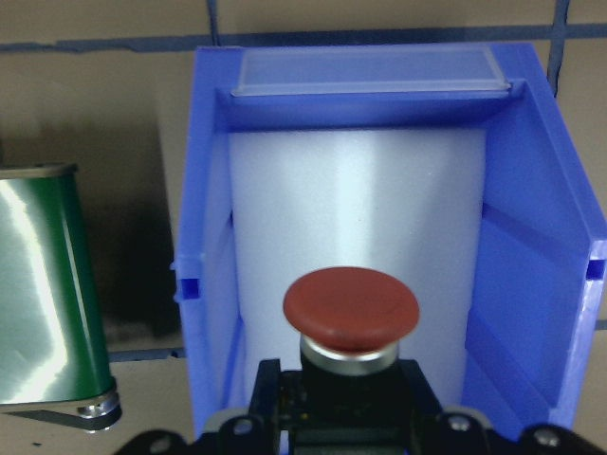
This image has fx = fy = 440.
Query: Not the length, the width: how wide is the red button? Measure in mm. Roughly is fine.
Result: About 42 millimeters
